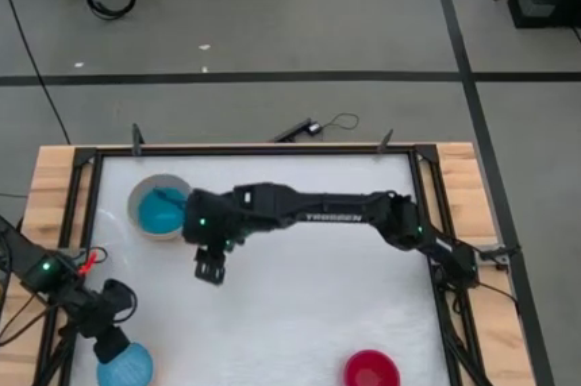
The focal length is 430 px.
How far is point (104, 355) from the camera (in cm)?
76.9
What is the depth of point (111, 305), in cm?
82.1
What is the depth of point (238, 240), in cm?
80.0
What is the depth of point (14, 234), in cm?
72.6
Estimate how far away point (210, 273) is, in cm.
79.0
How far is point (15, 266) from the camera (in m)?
0.711
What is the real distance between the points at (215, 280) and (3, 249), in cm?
36.2
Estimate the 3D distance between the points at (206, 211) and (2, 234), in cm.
34.6
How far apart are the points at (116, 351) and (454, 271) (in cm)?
69.2
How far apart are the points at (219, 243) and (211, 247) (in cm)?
2.7
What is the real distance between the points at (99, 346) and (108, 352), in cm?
2.5
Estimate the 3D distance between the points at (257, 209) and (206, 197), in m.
0.086
